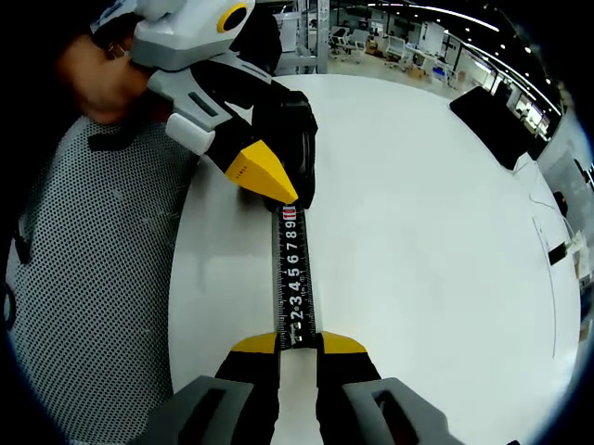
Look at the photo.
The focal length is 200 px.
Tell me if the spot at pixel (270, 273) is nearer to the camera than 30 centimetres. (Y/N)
Y

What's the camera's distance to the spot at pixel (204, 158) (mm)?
Roughly 211 millimetres

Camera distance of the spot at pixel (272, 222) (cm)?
Roughly 16.2 centimetres

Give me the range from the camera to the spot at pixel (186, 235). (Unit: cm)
Roughly 16.0 centimetres

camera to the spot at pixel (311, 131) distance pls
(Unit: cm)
Roughly 12.5 centimetres

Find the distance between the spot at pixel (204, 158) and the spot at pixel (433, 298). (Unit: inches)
Roughly 11.2 inches

